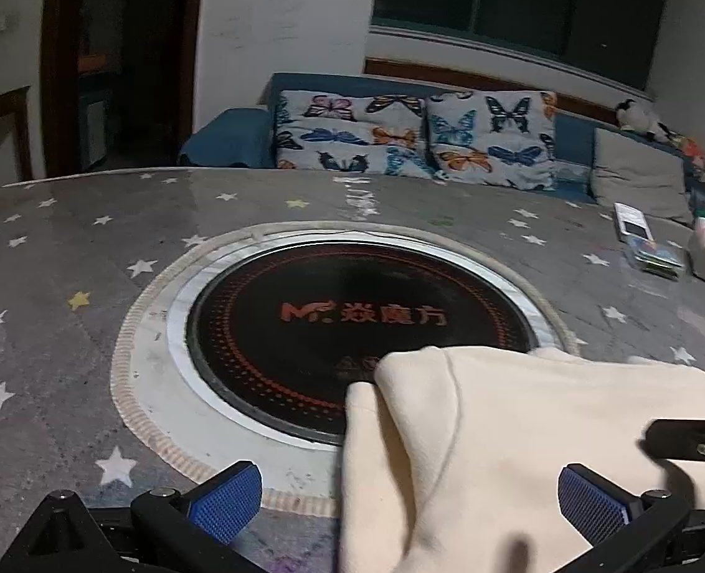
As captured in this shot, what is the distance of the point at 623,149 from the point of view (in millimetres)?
1989

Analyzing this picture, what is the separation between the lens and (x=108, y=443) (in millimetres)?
194

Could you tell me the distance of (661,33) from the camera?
242.2 cm

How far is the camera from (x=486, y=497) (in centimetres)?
15.4

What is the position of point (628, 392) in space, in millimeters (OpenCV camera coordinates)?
(149, 54, 214)

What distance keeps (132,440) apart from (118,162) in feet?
10.971

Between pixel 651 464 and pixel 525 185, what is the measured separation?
1949 mm

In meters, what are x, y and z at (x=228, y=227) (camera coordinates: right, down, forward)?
(-0.117, -0.057, 0.425)

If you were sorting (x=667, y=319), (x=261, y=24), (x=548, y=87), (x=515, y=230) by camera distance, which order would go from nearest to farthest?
(x=667, y=319) < (x=515, y=230) < (x=261, y=24) < (x=548, y=87)

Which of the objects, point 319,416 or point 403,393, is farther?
point 319,416

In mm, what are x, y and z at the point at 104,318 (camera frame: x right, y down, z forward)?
(-171, 16, 285)

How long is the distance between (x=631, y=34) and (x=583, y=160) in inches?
57.34

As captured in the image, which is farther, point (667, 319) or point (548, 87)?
point (548, 87)

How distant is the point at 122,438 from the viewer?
198 mm

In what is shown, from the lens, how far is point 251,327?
11.54 inches

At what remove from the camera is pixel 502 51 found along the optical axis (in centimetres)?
240.2

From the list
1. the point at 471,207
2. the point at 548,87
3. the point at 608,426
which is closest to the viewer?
the point at 608,426

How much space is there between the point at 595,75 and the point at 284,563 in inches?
127.26

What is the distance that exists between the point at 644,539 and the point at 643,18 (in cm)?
363.8

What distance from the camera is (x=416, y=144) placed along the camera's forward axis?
1.912 metres

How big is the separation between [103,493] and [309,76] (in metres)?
2.004

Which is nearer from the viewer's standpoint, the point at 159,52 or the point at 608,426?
the point at 608,426

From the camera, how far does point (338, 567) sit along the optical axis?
151 mm
